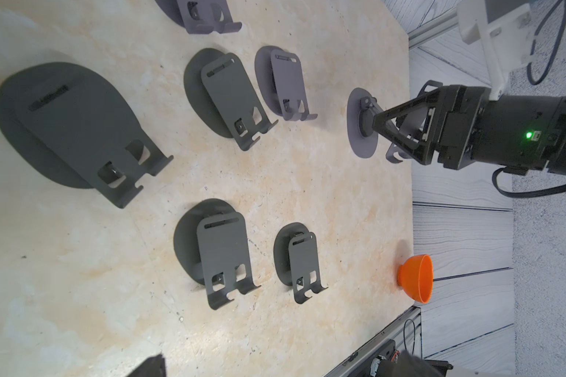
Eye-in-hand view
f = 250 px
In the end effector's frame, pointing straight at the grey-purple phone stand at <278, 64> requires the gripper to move up.
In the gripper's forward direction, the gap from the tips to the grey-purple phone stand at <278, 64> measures 29.9cm.
